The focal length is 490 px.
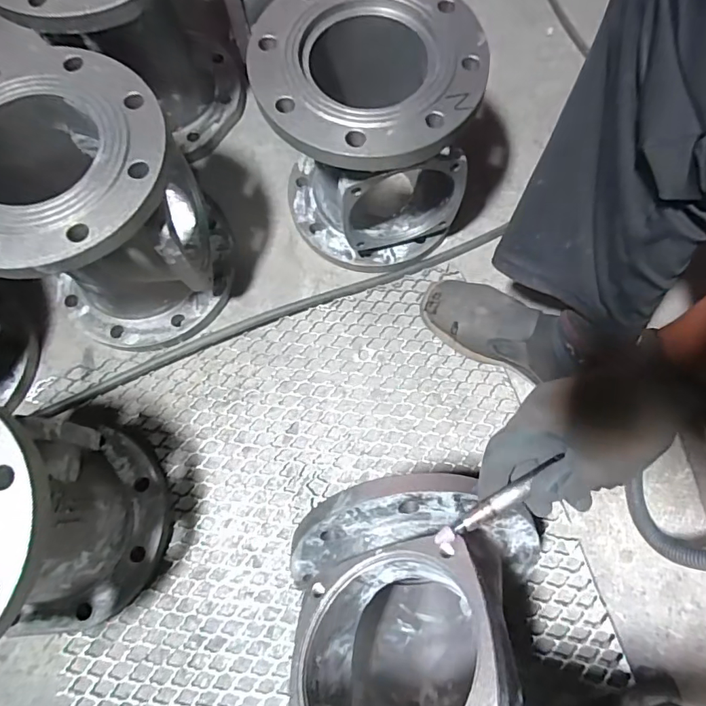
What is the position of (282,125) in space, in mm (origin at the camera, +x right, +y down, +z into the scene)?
(-66, -221, 493)

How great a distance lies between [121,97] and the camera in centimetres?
51.0

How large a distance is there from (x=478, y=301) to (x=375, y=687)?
441 mm

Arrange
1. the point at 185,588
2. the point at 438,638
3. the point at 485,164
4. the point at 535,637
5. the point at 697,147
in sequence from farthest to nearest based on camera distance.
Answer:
the point at 485,164 → the point at 185,588 → the point at 535,637 → the point at 438,638 → the point at 697,147

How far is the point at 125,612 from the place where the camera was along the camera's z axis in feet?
1.958

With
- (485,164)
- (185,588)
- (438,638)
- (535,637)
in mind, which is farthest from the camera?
(485,164)

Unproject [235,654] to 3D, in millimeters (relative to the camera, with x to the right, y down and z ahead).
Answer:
(-135, 354, 576)

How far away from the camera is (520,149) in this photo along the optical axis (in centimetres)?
76.8

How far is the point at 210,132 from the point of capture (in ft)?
2.545

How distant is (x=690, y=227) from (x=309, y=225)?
47.9 cm

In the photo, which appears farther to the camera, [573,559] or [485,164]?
[485,164]

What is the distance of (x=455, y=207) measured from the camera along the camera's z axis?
635 millimetres

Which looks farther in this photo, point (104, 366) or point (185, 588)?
point (104, 366)

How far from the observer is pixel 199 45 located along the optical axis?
2.735 feet

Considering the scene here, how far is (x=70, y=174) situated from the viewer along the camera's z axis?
2.142ft

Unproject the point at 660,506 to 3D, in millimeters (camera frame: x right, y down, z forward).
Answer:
(395, 197, 590)

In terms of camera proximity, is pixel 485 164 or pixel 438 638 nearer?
pixel 438 638

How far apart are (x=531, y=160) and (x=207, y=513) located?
0.699 meters

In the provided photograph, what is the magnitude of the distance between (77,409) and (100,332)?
10.6 centimetres

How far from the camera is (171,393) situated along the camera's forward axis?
0.674 m

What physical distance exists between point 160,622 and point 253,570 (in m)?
0.119

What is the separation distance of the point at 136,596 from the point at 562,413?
0.541m

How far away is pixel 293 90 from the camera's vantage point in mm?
503
